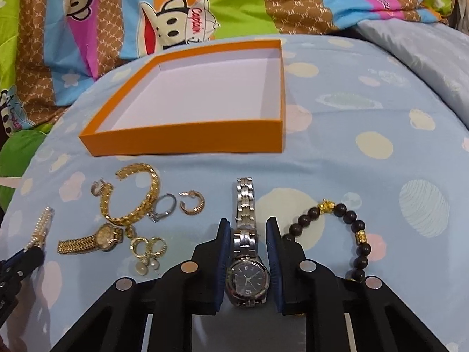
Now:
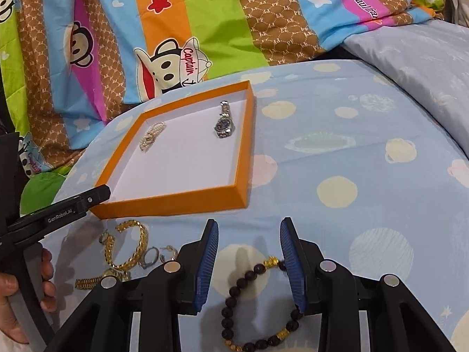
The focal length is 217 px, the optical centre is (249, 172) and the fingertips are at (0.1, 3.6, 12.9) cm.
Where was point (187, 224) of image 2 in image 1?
[214, 167]
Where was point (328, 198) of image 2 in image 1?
[367, 149]
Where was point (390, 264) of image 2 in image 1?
[432, 213]
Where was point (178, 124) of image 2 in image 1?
[190, 72]
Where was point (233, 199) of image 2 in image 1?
[270, 140]
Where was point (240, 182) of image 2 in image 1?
[282, 120]
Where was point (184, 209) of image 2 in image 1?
[210, 147]
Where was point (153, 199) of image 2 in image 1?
[171, 127]
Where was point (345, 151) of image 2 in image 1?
[375, 112]
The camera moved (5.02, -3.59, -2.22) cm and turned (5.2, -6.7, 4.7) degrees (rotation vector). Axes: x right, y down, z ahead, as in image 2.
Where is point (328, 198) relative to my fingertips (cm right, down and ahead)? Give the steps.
Same point in image 1: (367, 149)
Lens distortion: too large to triangulate
Depth ≈ 17.2 cm
Right of the camera ≈ 6.6 cm
Down from the camera ≈ 2.1 cm
Offset = (right, down, depth) - fingertips = (6.6, 2.1, 17.2) - (0.1, 3.6, 12.9) = (6.5, -1.5, 4.3) cm
Is that point where the fingertips would close? no
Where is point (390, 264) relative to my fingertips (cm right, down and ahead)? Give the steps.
Same point in image 1: (432, 213)
Lens distortion: too large to triangulate
Depth ≈ 11.8 cm
Right of the camera ≈ 9.8 cm
Down from the camera ≈ 6.4 cm
Offset = (right, down, depth) - fingertips = (9.8, 6.4, 11.8) - (0.1, 3.6, 12.9) = (9.7, 2.8, -1.1) cm
Is that point where the fingertips would close? no
